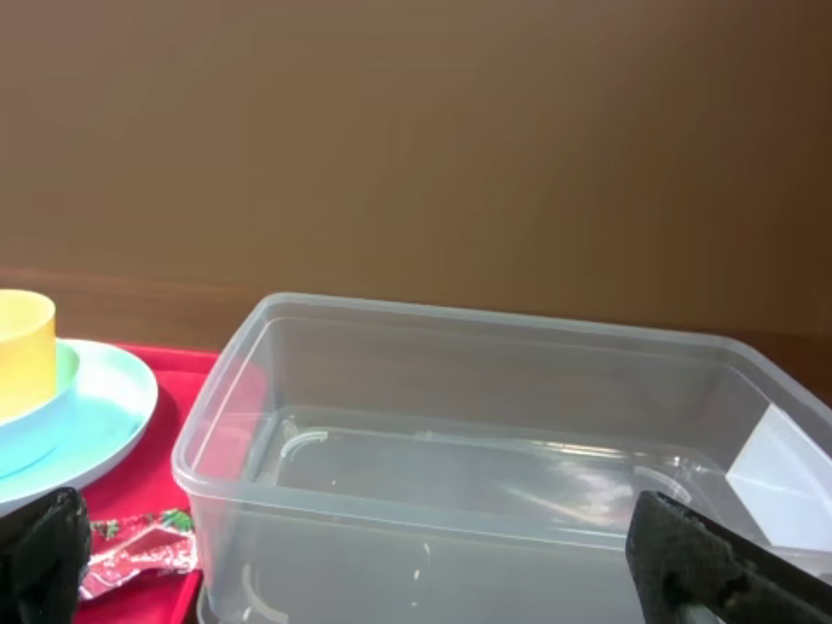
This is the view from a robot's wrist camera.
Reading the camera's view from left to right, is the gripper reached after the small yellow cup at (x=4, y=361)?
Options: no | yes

yes

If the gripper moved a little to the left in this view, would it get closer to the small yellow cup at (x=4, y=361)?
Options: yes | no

yes

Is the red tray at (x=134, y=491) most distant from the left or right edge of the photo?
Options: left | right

right

